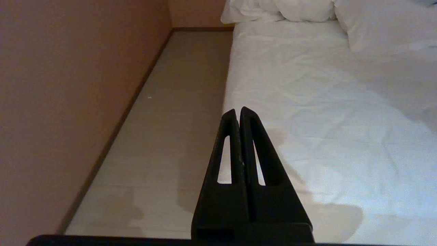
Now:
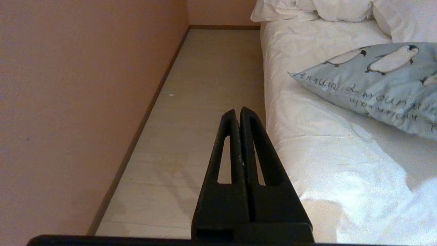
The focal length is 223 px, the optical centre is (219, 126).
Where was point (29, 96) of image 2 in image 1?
out of view
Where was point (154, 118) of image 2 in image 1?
[130, 121]
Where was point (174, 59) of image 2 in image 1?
[155, 62]
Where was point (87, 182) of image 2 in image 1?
[53, 185]
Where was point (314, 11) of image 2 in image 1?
[278, 12]
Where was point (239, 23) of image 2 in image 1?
[222, 25]
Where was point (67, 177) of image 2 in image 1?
[28, 181]
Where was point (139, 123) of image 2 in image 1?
[113, 126]
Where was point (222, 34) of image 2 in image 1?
[204, 36]
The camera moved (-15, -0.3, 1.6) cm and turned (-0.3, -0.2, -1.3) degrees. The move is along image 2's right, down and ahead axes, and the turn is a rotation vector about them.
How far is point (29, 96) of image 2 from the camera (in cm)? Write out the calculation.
In image 1: out of view, so can't triangulate
Estimated depth ≈ 61.8 cm
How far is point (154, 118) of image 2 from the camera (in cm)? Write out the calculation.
In image 1: (130, 121)
Lens distortion: small
Corrected for the turn = (130, 121) rotated by (0.3, 0.2, 1.3) degrees = (131, 118)
Parallax in x = 131 − 154 = -23 px
Pixels from centre = 131 − 219 = -88 px
Depth = (focal length × move right − pixels from centre × move ahead) ÷ parallax = (223 × (-15) − (-88) × 1.6) ÷ (-23) = (-3345 − (-140.8)) ÷ (-23) = -3204.2 ÷ (-23) = 139.3 cm
